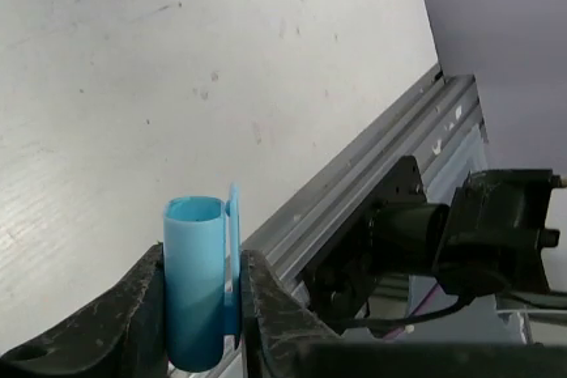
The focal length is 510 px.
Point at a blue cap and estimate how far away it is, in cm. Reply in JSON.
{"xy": [196, 283], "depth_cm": 11.9}
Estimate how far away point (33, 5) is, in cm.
24.6
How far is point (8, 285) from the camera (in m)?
0.239
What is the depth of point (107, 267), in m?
0.276
